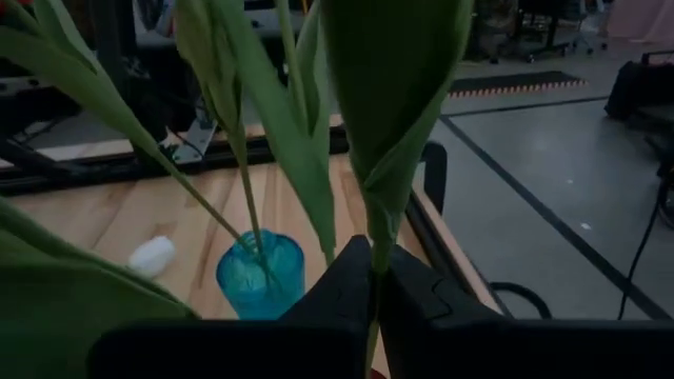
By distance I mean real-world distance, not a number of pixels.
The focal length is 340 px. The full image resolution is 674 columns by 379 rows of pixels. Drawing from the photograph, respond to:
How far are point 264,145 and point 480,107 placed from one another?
2624 mm

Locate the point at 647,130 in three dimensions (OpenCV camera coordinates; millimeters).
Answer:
(2003, -394, 2212)

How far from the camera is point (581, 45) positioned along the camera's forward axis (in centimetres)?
395.0

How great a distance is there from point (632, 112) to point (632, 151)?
0.438m

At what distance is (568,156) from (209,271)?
2348mm

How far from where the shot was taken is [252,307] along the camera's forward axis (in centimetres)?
26.3

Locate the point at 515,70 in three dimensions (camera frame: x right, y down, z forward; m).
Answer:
(1.826, -1.254, 3.543)

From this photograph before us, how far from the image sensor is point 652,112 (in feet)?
7.317

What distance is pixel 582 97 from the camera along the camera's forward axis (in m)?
2.828

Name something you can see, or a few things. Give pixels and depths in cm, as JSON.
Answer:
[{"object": "broad green leaf", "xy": [390, 95], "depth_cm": 6.7}]

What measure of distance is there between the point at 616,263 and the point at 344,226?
4.973 feet

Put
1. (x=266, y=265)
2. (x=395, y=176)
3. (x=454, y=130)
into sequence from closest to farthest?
(x=395, y=176) → (x=266, y=265) → (x=454, y=130)

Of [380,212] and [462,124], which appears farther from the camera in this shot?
[462,124]

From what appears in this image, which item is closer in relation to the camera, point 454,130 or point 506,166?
point 506,166

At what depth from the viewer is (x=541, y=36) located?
12.982ft

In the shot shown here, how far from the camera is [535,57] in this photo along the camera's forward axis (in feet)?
12.373

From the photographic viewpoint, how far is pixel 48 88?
284mm

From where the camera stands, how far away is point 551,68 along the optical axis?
11.434ft
